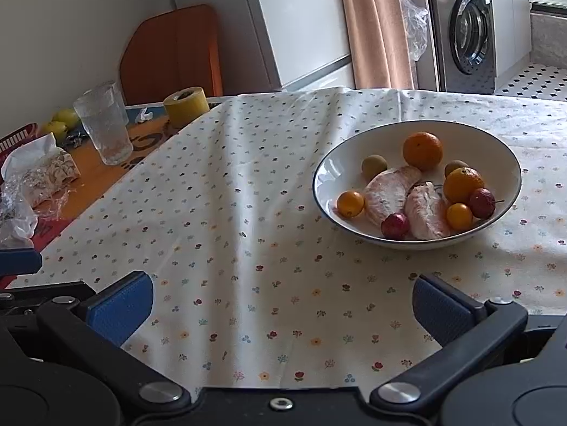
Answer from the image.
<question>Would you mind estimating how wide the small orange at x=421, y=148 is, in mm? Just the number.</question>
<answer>44</answer>
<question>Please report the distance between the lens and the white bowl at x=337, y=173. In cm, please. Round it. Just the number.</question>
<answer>43</answer>
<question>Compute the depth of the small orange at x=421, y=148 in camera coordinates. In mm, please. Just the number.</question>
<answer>410</answer>
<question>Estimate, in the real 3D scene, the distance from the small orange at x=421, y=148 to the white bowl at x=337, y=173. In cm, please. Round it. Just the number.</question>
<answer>9</answer>
